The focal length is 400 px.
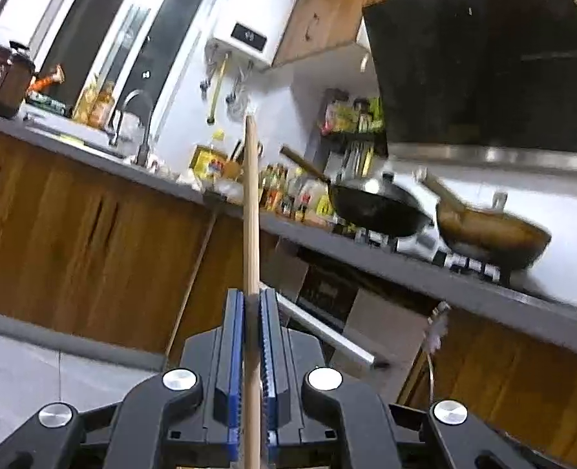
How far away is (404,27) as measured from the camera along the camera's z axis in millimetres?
1256

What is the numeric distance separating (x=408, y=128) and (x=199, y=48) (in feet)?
3.875

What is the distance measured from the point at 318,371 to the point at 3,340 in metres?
1.565

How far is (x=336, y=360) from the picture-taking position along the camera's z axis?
802 mm

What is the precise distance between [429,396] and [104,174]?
122.7cm

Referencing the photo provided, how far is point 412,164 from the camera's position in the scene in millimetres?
1518

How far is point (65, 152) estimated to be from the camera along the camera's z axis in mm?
1192

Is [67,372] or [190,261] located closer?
[67,372]

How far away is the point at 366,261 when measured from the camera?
78.0 centimetres

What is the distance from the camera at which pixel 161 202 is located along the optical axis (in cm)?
142.5

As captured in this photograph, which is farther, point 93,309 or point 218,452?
point 93,309

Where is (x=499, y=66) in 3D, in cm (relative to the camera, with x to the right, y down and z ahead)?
(65.9, -49.2, 101.9)

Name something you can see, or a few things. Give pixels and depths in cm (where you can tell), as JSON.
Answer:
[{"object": "wooden kitchen counter", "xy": [123, 229], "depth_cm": 137.2}, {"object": "wooden chopstick", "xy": [251, 203]}]

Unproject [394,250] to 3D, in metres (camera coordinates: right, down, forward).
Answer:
(0.340, 0.055, 1.250)

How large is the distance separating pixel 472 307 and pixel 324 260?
0.425 m

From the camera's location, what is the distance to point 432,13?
3.708 feet

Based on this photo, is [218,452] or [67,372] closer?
[218,452]

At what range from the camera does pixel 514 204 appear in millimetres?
1128
